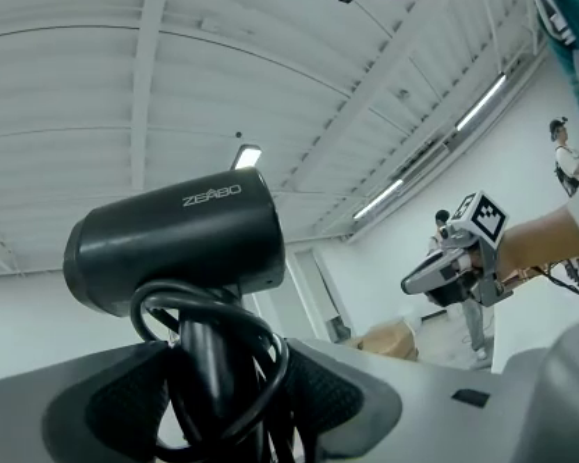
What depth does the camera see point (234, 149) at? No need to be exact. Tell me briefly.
Its depth is about 199 cm.
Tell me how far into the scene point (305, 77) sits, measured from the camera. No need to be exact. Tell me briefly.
Approximately 164 cm.
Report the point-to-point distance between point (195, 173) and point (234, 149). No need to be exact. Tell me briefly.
Roughly 47 cm.
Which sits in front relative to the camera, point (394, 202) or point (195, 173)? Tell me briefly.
It looks like point (195, 173) is nearer.
